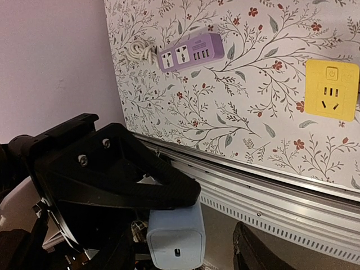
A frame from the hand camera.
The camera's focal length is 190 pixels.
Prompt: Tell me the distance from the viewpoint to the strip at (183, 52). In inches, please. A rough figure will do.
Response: ~14 in

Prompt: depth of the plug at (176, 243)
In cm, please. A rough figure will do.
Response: ~8 cm

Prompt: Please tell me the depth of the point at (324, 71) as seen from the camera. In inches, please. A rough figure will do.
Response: ~6 in

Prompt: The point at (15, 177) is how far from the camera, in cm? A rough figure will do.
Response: ~12 cm

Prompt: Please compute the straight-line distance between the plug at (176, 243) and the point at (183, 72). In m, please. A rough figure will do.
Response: ~0.39 m

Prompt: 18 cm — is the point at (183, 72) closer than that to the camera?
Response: no

